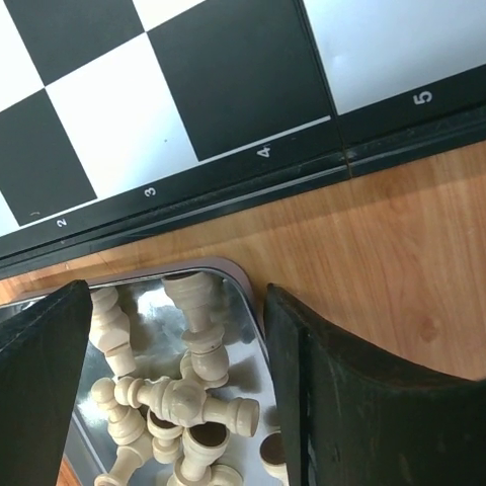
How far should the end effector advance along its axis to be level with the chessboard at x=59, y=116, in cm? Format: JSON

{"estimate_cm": 4.5}

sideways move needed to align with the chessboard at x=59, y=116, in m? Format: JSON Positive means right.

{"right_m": -0.040}

